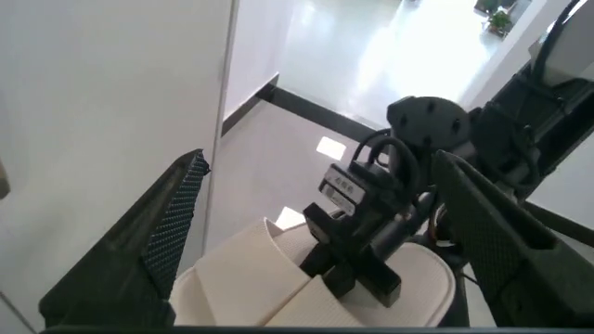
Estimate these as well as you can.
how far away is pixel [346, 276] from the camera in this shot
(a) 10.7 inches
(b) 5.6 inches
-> (a) 10.7 inches
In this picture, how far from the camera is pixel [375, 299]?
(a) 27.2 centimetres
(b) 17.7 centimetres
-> (a) 27.2 centimetres
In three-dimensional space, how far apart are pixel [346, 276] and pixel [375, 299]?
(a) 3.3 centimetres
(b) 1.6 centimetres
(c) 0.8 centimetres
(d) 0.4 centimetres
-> (a) 3.3 centimetres
